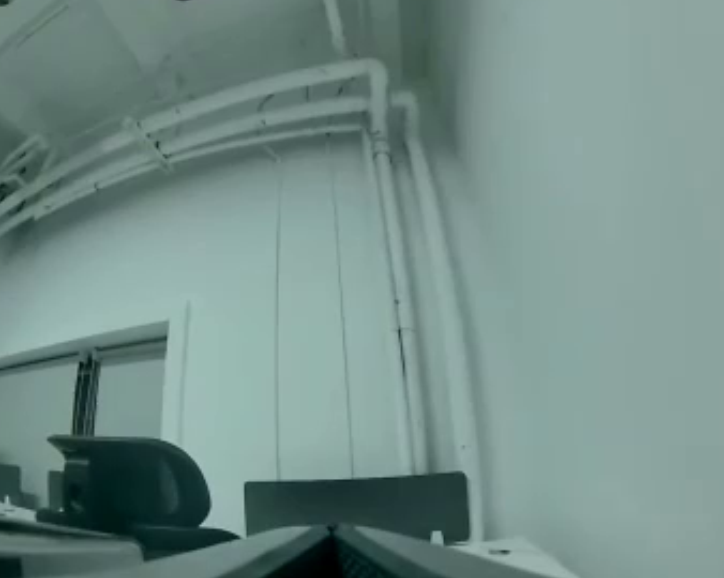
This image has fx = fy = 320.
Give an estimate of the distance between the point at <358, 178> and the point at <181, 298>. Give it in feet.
About 3.6 feet.
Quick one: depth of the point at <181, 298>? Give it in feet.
About 5.0 feet.
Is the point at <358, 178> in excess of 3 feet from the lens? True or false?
True.
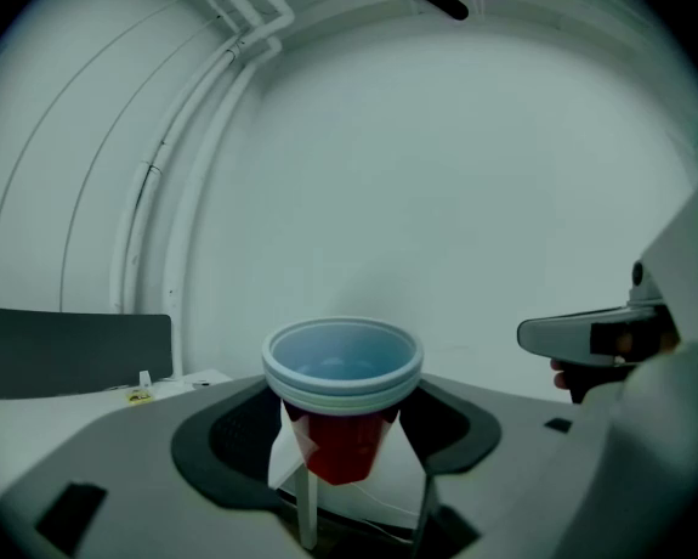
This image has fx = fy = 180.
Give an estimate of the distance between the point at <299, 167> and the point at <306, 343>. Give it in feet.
About 2.7 feet.
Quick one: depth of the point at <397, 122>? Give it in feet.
About 2.0 feet.
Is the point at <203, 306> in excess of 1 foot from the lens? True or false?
True.
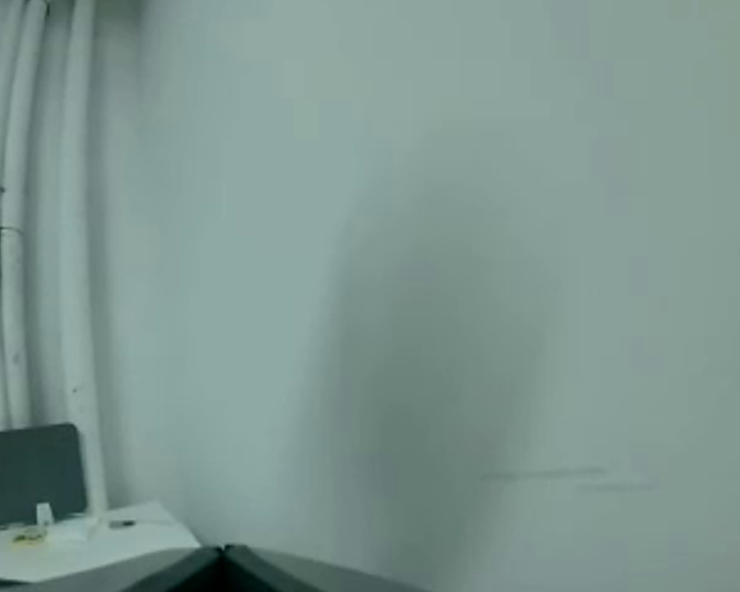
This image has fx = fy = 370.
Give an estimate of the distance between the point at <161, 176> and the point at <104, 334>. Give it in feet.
About 1.7 feet.
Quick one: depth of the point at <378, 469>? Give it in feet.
About 1.5 feet.
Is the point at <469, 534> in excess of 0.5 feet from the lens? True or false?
True.
